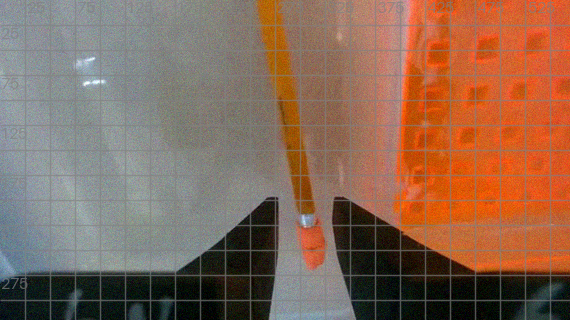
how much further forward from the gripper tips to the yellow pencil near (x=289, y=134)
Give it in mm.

8

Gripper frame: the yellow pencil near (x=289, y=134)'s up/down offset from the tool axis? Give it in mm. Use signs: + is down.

-27

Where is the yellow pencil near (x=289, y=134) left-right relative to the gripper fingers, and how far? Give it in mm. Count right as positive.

-9

